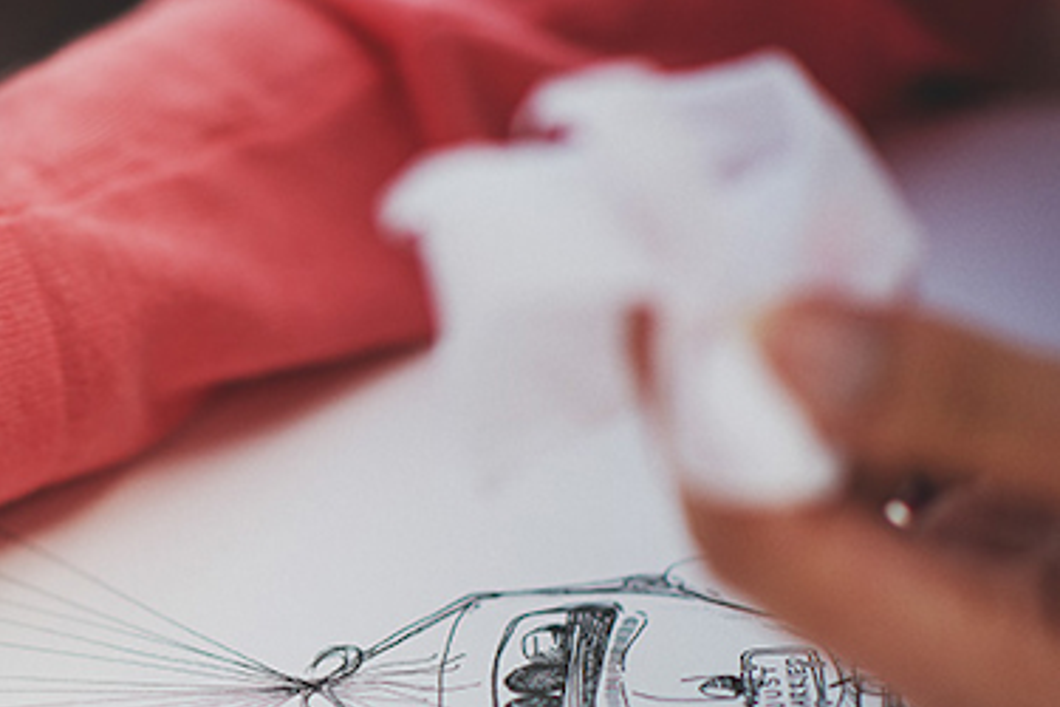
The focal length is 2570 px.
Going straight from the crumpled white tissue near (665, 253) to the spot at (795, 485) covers 3 cm.
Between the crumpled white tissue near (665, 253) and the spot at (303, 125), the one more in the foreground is the crumpled white tissue near (665, 253).
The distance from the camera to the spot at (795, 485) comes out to 27 cm.
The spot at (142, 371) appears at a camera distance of 38 cm.
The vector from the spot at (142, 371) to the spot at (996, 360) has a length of 14 cm.
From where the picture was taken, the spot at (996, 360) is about 26 cm away.
